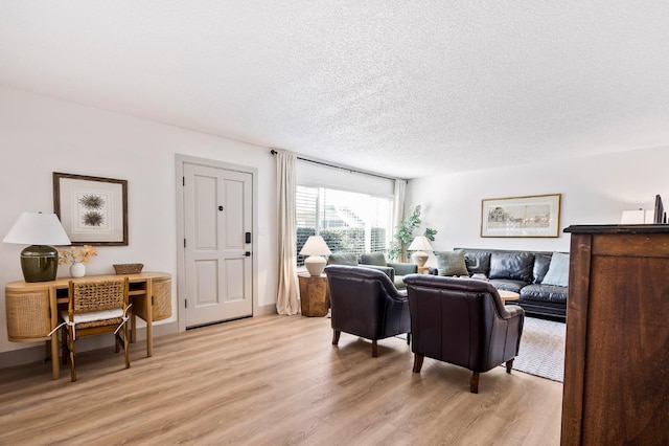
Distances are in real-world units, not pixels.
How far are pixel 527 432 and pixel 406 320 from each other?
154 centimetres

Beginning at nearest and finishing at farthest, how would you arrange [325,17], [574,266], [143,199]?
[574,266] → [325,17] → [143,199]

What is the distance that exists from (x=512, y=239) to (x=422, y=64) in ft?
15.2

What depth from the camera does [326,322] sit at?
4.56m

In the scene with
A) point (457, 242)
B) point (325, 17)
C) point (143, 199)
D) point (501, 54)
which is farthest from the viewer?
point (457, 242)

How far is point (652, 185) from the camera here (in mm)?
4691

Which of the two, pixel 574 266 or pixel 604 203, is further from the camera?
pixel 604 203

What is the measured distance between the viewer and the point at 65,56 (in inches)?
94.1

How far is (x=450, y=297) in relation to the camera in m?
2.62

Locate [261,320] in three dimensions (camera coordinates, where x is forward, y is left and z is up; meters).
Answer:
(4.59, 1.02, -1.37)

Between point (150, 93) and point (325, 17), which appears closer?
point (325, 17)

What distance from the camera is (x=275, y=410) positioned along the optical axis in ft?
7.62

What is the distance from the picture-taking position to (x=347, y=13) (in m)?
1.88

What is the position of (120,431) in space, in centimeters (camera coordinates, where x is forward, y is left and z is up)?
(207, 135, -132)

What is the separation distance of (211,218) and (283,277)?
1381mm

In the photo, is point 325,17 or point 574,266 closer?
point 574,266

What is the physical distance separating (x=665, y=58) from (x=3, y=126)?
5349mm

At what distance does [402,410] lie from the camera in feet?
7.68

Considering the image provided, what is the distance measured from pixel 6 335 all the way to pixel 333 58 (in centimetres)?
376

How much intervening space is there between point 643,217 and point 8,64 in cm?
705

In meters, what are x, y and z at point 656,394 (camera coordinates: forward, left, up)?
(0.95, -0.94, -0.50)

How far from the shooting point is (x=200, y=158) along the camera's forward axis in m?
4.21

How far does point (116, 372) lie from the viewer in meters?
2.92
